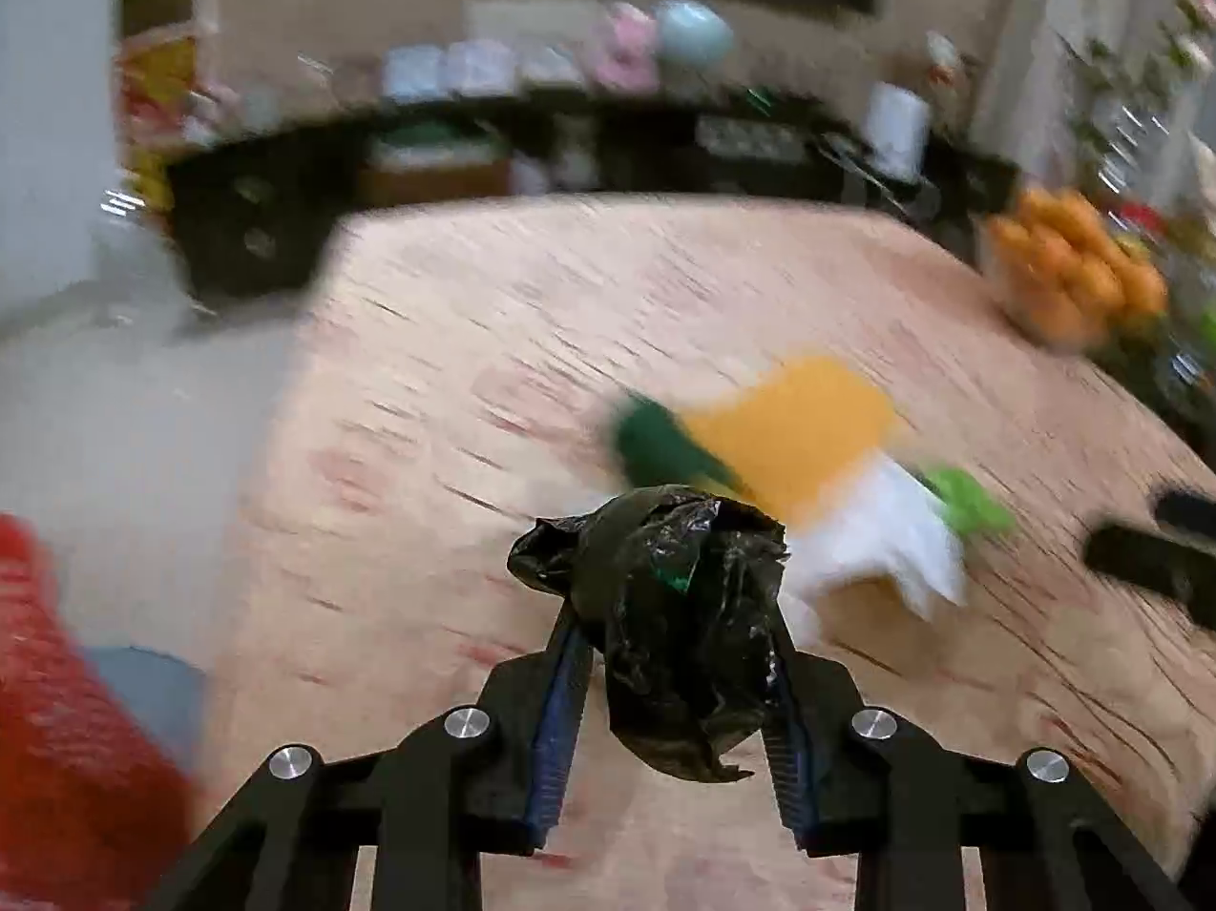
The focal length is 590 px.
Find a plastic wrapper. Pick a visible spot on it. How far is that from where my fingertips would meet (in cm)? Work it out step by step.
Where the fingertips would meet: pixel (663, 625), depth: about 13.1 cm
Plastic wrapper: pixel (666, 575), depth: about 10.0 cm
Ahead = object depth - fingertip depth = 10.0 - 13.1 = -3.1 cm
Right of the fingertips: about 0.1 cm
Down from the fingertips: about -1.7 cm
Total distance = sqrt(ahead^2 + right^2 + down^2) = sqrt((-3.1)^2 + 0.1^2 + (-1.7)^2) = 3.5 cm
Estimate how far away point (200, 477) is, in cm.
75.6
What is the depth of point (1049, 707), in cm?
18.6
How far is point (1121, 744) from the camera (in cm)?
17.0
